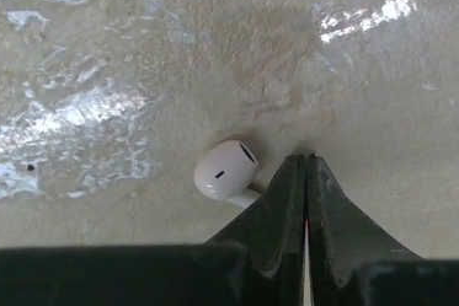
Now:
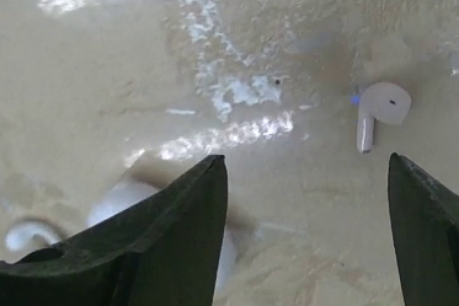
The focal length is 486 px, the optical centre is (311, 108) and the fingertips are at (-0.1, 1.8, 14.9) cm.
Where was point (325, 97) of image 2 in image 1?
[102, 180]
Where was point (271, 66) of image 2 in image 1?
[16, 149]
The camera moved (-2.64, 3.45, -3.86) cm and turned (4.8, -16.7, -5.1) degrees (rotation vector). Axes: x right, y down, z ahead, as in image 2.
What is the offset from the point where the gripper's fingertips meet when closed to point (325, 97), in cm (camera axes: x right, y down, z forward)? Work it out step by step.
Same point in image 1: (102, 180)
Lens distortion: small
With the camera's turn undone = (102, 180) rotated by (-4.8, 16.7, 5.1) degrees = (246, 203)
Shift in y = 203 - 97 = 106 px
Pixels from centre = 203 - 108 = 95 px
Depth = (focal length * move down - pixels from centre * move ahead) / shift = (486 * 3.45 - 95 * (-3.86)) / 106 = (1676.7 - (-366.7)) / 106 = 2043.4 / 106 = 19.3 cm
Right of the camera = (x - centre x) * depth / focal length = (325 - 311) * 19.3 / 486 = 0.6 cm
Down from the camera = (y - centre y) * depth / focal length = (97 - 108) * 19.3 / 486 = -0.4 cm
Offset = (right, down, depth) - fingertips = (0.6, -0.4, 19.3) - (-0.1, 1.8, 14.9) = (0.7, -2.2, 4.4) cm
Between the fingers? no
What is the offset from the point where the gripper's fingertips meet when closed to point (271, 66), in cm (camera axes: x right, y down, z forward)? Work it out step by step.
Same point in image 1: (16, 149)
Lens distortion: small
With the camera's turn undone = (16, 149) rotated by (-4.8, 16.7, 5.1) degrees = (179, 166)
Shift in y = 166 - 66 = 100 px
Pixels from centre = 166 - 108 = 58 px
Depth = (focal length * move down - pixels from centre * move ahead) / shift = (486 * 3.45 - 58 * (-3.86)) / 100 = (1676.7 - (-223.88)) / 100 = 1900.58 / 100 = 19.0 cm
Right of the camera = (x - centre x) * depth / focal length = (271 - 311) * 19.0 / 486 = -1.6 cm
Down from the camera = (y - centre y) * depth / focal length = (66 - 108) * 19.0 / 486 = -1.6 cm
Offset = (right, down, depth) - fingertips = (-1.6, -1.6, 19.0) - (-0.1, 1.8, 14.9) = (-1.5, -3.4, 4.1) cm
Between the fingers? no
